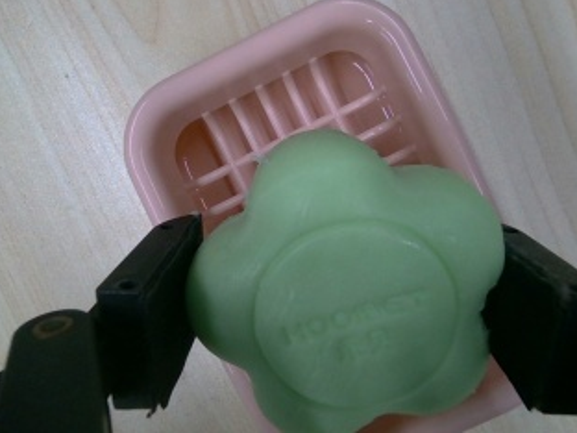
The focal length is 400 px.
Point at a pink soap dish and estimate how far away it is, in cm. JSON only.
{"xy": [331, 71], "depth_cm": 11.8}
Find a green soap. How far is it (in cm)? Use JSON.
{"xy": [343, 278], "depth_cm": 6.8}
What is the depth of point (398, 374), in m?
0.072
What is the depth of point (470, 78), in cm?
13.5
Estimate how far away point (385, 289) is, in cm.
6.8
